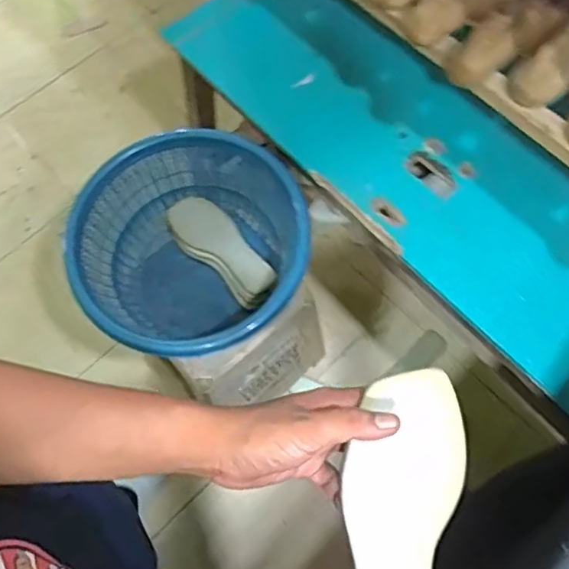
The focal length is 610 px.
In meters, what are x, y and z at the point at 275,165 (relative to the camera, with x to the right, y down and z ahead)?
(-0.015, -0.207, 1.053)

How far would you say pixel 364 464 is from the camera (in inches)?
18.04

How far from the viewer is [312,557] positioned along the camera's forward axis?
4.344ft

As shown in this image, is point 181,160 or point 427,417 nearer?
point 427,417

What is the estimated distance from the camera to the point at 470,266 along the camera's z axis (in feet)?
3.15

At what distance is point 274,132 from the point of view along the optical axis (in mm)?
1123

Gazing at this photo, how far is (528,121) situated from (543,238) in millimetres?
249

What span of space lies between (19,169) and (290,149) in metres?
1.02

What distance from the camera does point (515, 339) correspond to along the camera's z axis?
2.963 feet

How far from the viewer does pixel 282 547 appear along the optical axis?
4.329 ft

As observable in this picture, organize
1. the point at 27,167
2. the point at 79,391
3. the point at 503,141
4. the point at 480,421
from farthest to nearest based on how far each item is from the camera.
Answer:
the point at 27,167, the point at 480,421, the point at 503,141, the point at 79,391

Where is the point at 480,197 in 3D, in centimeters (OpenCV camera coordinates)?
(31.3, -14.0, 98.1)

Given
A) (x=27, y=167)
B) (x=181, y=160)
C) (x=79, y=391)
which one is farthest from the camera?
(x=27, y=167)

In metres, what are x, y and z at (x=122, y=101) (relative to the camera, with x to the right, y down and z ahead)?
(-0.485, -0.550, 1.789)

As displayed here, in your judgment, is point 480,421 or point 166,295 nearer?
point 166,295

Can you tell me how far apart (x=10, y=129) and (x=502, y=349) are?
155.7cm

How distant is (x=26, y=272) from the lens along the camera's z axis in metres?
1.63

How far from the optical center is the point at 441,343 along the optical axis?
1492 mm

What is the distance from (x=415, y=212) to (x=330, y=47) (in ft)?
1.08

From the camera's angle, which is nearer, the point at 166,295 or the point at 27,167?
the point at 166,295

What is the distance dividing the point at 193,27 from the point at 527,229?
2.275 ft

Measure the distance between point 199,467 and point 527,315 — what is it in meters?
0.64

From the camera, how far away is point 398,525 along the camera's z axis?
1.515ft
